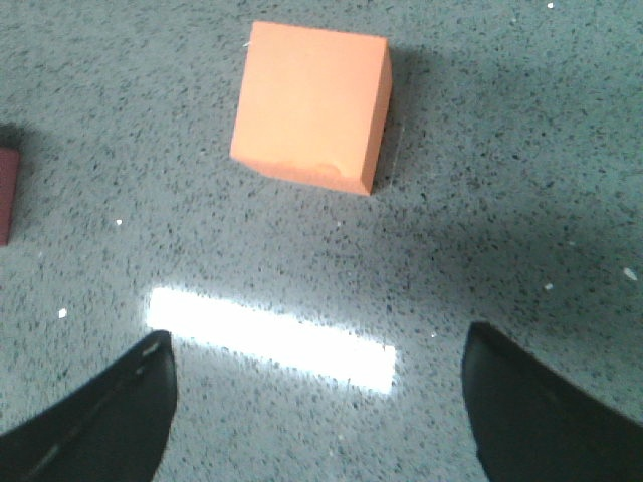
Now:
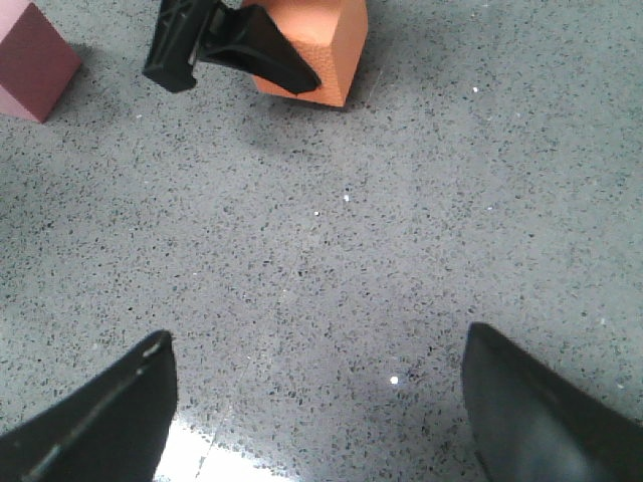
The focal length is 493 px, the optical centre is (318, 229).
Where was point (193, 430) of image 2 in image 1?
out of view
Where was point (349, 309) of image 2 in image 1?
[417, 445]
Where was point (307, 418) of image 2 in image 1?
out of view
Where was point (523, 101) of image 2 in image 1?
[590, 155]
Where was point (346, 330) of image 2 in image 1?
[418, 468]
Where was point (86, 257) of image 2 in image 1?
hidden
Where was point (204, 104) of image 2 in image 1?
[192, 200]
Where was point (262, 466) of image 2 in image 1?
out of view
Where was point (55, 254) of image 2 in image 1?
hidden
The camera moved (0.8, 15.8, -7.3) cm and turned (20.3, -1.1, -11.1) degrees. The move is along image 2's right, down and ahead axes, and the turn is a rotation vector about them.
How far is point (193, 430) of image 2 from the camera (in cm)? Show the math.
In image 1: out of view, so can't triangulate
Estimated depth ≈ 26.1 cm
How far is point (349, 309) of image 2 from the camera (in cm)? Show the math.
In image 1: (417, 445)
Lens distortion: small
Corrected for the turn = (417, 445) rotated by (-20.3, 1.1, 11.1) degrees = (380, 728)
Parallax in y = 728 - 309 = 419 px
Pixels from centre = 728 - 229 = 499 px
Depth = (focal length × move down - pixels from centre × move ahead) / parallax = (493 × 15.8 - 499 × (-7.3)) / 419 = (7789.4 - (-3642.7)) / 419 = 11432.1 / 419 = 27.3 cm
